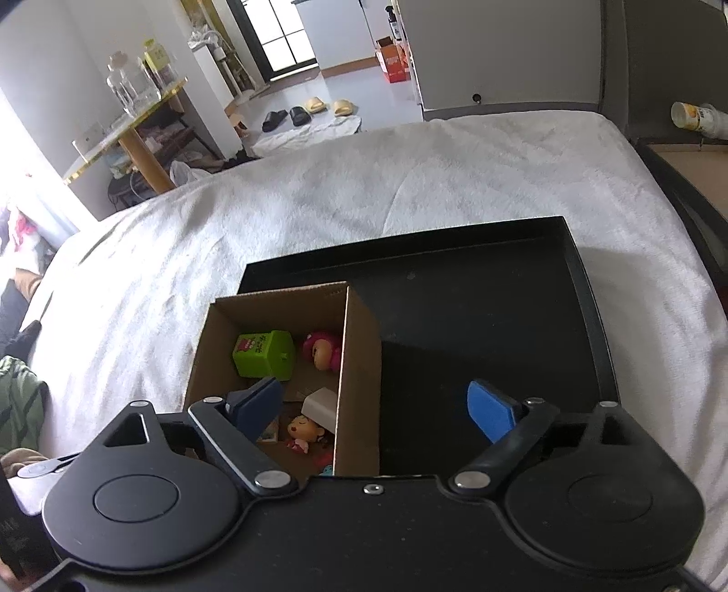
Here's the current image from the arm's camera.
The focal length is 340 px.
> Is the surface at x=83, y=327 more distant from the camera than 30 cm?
yes
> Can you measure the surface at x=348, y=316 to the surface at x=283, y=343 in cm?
about 9.9 cm
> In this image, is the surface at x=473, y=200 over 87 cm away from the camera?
no
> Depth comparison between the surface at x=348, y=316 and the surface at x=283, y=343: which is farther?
the surface at x=283, y=343
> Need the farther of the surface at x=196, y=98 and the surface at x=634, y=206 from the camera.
the surface at x=196, y=98
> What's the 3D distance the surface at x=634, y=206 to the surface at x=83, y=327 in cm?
about 104.9 cm
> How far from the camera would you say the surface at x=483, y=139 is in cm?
about 50.4 cm
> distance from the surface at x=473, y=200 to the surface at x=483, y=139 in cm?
about 16.0 cm
